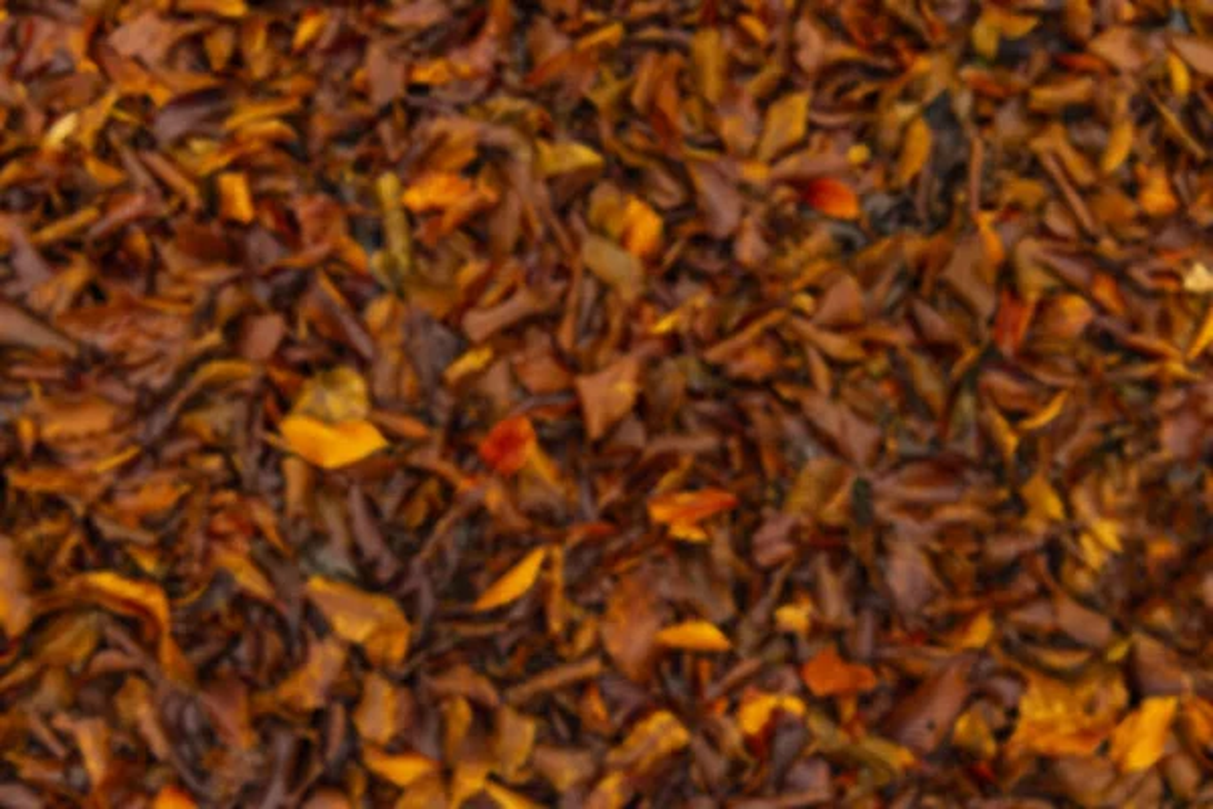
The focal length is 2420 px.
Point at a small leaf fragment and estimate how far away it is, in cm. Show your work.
Pixel: (332, 441)
Opposite edges: (284, 435), (387, 443)
Apparent size = sqrt((387 - 284)^2 + (443 - 435)^2) = 103 px
True size: about 5.9 cm
Distance = focal length * true size / apparent size = 2420 * 5.9 / 103 = 138.6 cm
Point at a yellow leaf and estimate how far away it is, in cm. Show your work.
Pixel: (1068, 714)
Opposite edges: (1007, 743), (1127, 694)
Apparent size = sqrt((1127 - 1007)^2 + (743 - 694)^2) = 130 px
True size: about 7.4 cm
Distance = focal length * true size / apparent size = 2420 * 7.4 / 130 = 137.8 cm
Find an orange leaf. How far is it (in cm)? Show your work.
Pixel: (362, 617)
Opposite edges: (308, 581), (407, 650)
Apparent size = sqrt((407 - 308)^2 + (650 - 581)^2) = 121 px
True size: about 6.8 cm
Distance = focal length * true size / apparent size = 2420 * 6.8 / 121 = 136.0 cm
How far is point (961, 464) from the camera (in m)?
1.401
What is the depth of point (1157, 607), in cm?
140.5
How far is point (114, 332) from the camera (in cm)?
138.5
